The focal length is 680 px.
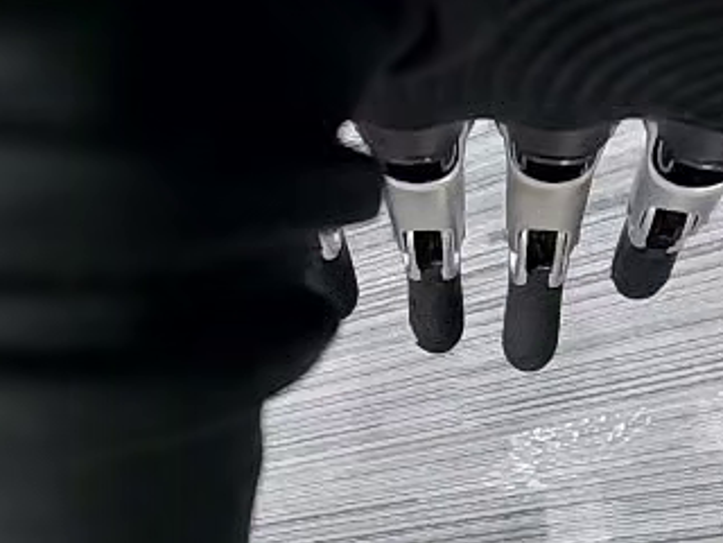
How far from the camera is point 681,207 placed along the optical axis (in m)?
0.123

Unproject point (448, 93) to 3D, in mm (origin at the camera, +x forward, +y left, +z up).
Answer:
(70, -9, 17)

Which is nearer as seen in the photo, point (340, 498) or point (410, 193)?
point (410, 193)

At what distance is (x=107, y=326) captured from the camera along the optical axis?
0.048 meters

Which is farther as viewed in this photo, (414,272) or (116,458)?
(414,272)

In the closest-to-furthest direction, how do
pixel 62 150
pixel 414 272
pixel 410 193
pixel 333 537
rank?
pixel 62 150 → pixel 410 193 → pixel 414 272 → pixel 333 537

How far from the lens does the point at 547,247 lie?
0.468 ft

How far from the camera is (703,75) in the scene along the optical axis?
6.8cm

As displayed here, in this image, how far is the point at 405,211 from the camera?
132 millimetres

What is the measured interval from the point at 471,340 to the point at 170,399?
22.57 inches

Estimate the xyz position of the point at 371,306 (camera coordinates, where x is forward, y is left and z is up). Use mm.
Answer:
(680, -9, -36)

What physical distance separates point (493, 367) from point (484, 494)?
113mm

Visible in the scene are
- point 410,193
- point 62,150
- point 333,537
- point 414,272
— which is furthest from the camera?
point 333,537

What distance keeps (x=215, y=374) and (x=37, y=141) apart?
19 millimetres

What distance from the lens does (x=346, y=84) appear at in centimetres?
5.2

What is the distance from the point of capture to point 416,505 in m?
0.593

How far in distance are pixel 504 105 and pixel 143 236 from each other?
40 millimetres

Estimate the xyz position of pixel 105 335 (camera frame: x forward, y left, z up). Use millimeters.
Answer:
(48, 17, -5)

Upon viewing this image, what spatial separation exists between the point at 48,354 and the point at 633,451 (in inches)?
21.03

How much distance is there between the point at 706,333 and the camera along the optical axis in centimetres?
50.4

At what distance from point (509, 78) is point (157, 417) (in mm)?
44

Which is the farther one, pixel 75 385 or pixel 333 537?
pixel 333 537

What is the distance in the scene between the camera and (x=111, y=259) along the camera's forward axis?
0.153 feet
